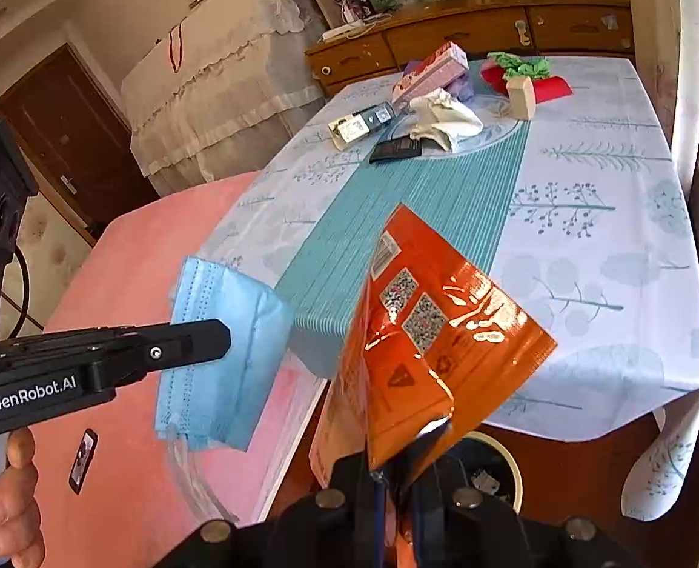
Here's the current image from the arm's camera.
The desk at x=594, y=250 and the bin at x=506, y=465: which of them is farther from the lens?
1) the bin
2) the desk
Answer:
1)
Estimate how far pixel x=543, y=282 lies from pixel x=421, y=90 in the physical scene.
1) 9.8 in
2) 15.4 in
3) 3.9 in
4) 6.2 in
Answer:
2)
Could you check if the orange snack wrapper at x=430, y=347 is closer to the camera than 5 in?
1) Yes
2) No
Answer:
1)
